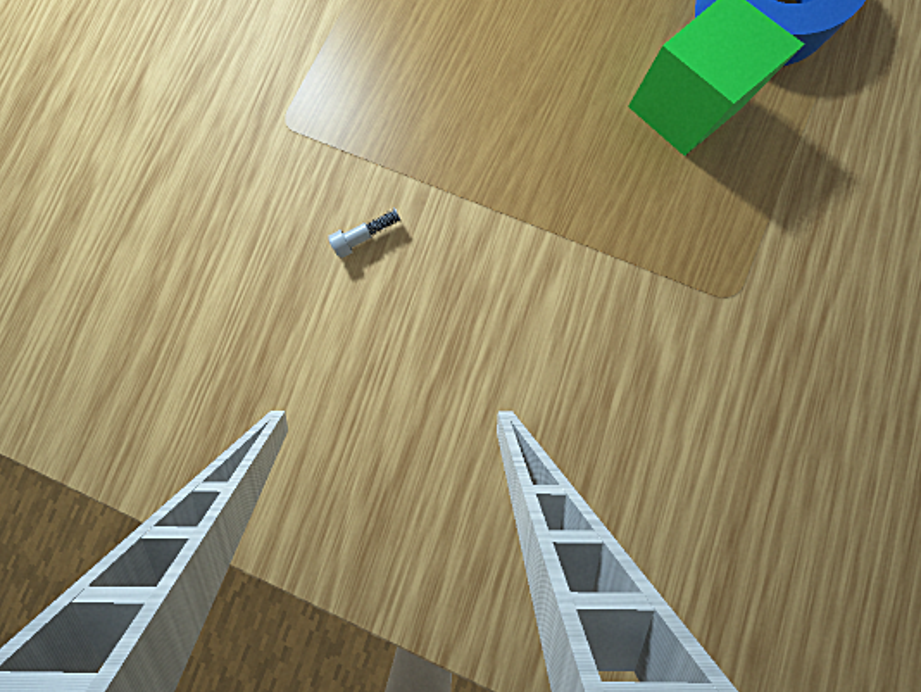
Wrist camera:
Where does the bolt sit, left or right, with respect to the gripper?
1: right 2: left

2

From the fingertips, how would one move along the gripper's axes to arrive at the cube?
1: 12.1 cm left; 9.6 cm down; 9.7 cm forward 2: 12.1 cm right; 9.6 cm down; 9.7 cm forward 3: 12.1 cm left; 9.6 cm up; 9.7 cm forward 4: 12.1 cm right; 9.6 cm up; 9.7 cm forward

4

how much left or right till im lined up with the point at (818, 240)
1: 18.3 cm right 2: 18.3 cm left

1

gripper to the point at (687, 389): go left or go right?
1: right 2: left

1

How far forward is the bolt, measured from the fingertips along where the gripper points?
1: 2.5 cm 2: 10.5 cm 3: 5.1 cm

2

